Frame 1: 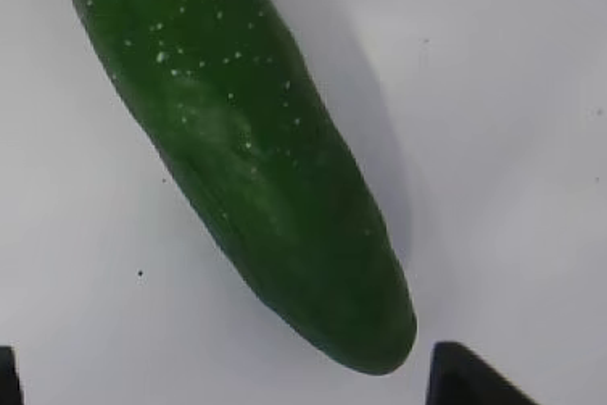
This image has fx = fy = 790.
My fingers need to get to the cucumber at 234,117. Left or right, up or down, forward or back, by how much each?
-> right 0.005m, up 0.014m, forward 0.106m
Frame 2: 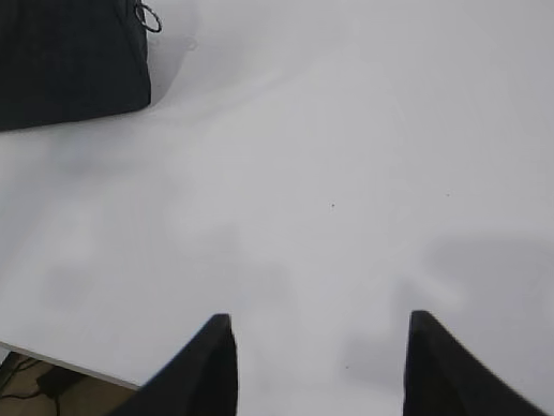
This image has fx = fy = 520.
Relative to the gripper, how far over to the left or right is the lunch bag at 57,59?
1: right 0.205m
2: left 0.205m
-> 2
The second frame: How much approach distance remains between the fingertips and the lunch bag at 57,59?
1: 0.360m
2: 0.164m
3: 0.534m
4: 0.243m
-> 1
